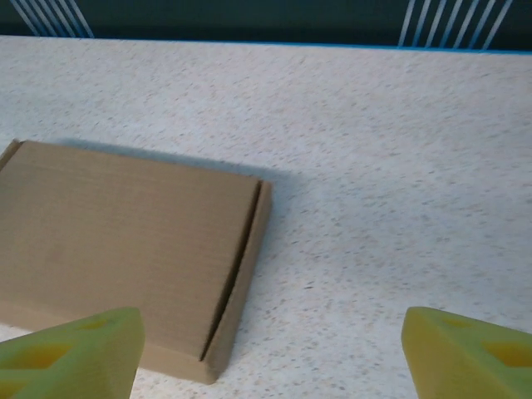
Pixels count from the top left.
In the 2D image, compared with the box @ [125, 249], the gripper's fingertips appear lower.
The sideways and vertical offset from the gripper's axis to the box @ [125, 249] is 119 millimetres to the left and 81 millimetres down.
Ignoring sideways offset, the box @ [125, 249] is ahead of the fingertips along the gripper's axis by 155 millimetres.
